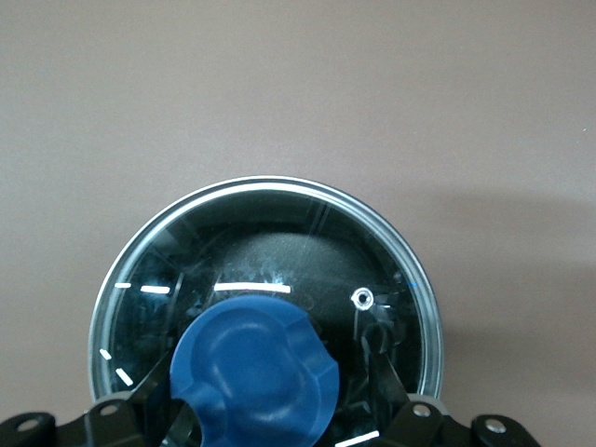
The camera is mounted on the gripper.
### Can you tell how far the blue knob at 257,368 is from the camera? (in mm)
Maybe 134 mm.

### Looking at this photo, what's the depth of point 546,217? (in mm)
269 mm, roughly.

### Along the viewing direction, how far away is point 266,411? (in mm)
It's about 132 mm away.

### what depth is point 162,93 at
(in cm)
Estimated at 27.5 cm.

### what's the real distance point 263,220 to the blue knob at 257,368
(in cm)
approx 10.0 cm

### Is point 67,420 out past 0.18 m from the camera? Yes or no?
Yes.

